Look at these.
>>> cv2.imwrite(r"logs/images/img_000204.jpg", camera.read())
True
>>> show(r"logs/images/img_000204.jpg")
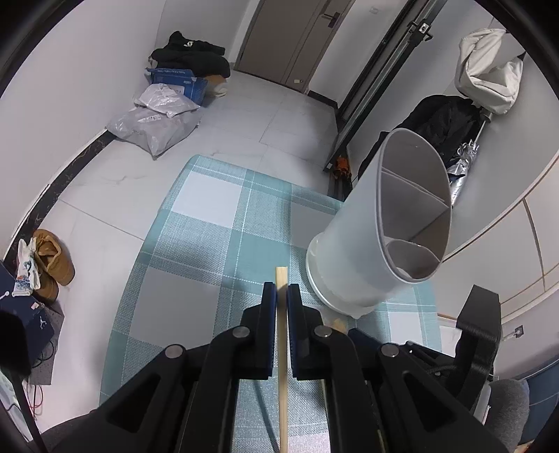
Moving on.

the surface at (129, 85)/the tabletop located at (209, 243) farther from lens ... the surface at (129, 85)
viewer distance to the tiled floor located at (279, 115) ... 142.9 cm
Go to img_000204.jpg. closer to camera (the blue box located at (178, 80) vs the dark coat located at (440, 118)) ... the dark coat
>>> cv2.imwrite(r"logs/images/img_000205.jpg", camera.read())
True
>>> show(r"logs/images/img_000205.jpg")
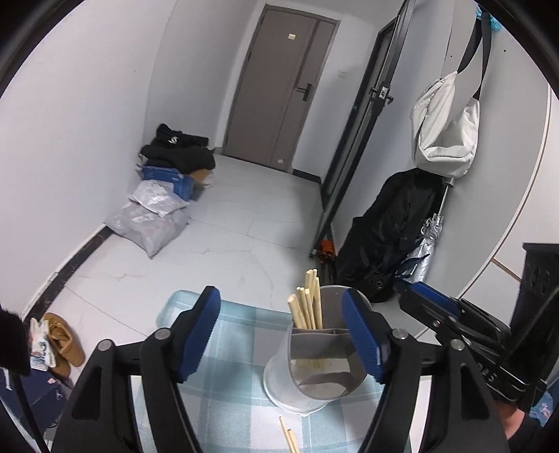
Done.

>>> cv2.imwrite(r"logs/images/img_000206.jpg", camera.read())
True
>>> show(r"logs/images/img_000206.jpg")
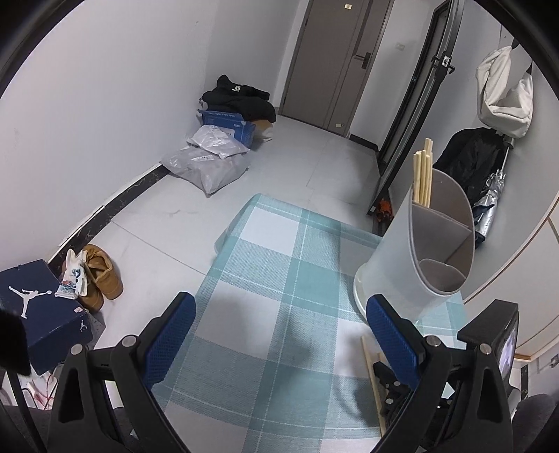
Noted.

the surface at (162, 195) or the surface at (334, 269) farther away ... the surface at (162, 195)
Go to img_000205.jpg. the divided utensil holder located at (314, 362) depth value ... 24.4 cm
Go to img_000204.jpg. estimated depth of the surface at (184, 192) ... 24.0 cm
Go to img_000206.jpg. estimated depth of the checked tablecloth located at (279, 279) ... 25.8 cm
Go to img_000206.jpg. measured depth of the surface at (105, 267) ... 52.9 cm
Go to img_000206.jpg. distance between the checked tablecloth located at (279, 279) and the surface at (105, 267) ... 62.9 cm
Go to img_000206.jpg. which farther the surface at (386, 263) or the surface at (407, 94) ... the surface at (407, 94)
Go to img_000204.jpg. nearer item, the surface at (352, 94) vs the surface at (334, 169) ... the surface at (334, 169)
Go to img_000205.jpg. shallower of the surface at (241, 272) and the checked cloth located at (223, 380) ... the checked cloth located at (223, 380)
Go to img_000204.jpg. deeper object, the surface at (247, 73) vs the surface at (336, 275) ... the surface at (247, 73)
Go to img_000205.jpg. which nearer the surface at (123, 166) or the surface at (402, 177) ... the surface at (402, 177)
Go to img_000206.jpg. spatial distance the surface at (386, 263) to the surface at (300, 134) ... 199.5 cm
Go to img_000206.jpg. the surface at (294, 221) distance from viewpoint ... 33.8 cm
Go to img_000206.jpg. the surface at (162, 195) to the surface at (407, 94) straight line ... 229.5 cm
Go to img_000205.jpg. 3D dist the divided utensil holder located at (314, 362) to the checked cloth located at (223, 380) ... 13.7 cm
